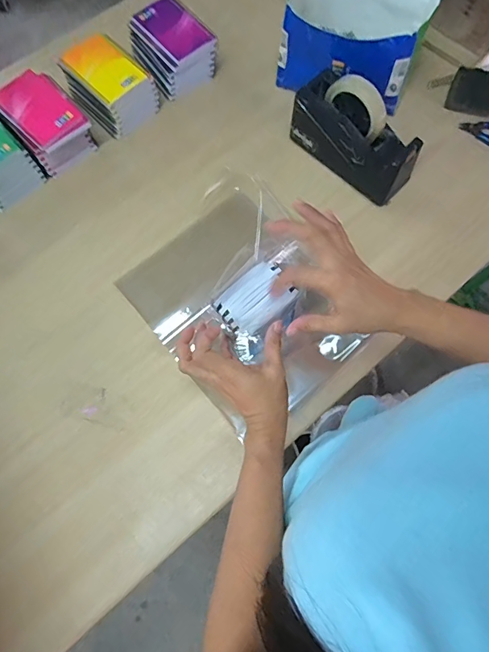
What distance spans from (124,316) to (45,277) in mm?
143

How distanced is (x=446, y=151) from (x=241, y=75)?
1.323 feet

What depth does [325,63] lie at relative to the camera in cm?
65.2

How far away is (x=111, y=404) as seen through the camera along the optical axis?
56.3cm

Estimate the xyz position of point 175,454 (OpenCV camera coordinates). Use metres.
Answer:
(-0.094, 0.175, 0.544)

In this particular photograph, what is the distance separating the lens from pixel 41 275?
0.618m

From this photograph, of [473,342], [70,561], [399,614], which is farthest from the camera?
[70,561]

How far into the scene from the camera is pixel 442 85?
0.728m

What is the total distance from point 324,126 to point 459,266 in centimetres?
31.9

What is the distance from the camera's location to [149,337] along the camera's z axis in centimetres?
58.6

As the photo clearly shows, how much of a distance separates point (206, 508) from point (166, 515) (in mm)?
54

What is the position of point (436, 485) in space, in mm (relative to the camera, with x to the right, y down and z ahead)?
(89, 73, 184)

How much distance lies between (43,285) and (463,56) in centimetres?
87.9

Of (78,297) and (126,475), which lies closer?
(126,475)

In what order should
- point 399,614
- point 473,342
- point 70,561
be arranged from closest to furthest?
1. point 399,614
2. point 473,342
3. point 70,561

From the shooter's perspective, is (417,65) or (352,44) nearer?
(352,44)

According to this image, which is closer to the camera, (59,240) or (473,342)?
(473,342)

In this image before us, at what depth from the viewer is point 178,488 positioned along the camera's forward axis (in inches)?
20.81

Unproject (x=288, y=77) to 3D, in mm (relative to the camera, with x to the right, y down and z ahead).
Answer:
(78, -439, 704)

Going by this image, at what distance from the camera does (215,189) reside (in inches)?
25.85

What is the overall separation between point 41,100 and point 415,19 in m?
0.657

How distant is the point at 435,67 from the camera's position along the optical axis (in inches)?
28.83

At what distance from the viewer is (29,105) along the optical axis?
609 mm
